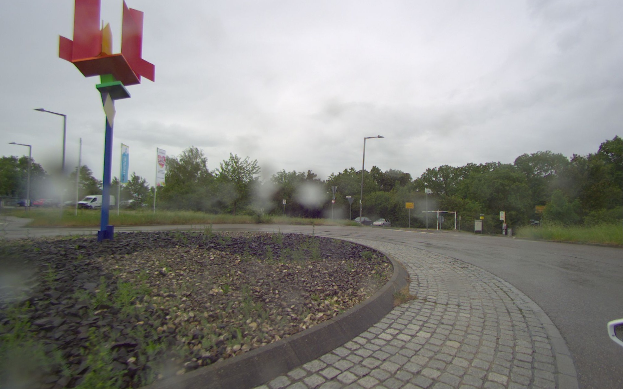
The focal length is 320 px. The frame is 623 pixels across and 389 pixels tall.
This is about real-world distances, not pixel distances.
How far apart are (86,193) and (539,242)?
64.1 meters

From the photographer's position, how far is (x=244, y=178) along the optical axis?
3533 cm

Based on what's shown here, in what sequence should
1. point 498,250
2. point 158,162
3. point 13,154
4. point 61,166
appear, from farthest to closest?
point 13,154
point 158,162
point 61,166
point 498,250

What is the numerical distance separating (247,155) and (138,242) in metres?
30.2

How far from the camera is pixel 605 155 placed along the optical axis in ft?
143

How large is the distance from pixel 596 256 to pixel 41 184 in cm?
8447

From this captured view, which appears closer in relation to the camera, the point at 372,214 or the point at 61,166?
the point at 61,166

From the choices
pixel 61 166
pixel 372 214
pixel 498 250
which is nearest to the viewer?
pixel 498 250

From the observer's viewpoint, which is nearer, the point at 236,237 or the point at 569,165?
the point at 236,237

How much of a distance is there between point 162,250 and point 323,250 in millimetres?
3782

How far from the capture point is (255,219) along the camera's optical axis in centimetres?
2609

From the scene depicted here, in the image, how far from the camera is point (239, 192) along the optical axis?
36065 mm

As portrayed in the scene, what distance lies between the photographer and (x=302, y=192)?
58304 mm

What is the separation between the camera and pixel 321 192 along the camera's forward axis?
61548 millimetres

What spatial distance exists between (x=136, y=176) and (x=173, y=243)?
2419 inches

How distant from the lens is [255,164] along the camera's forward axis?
37.0 m

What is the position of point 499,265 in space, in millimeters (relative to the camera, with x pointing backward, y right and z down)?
(-7771, 4521, 1613)

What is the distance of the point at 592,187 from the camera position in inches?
1008

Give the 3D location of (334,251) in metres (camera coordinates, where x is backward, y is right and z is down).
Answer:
(-8.03, 0.51, 1.32)

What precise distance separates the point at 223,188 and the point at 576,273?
31238 mm

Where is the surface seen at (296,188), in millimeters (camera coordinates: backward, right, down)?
(-59396, -3219, -1460)

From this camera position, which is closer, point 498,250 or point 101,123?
point 101,123

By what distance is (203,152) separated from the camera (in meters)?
60.7
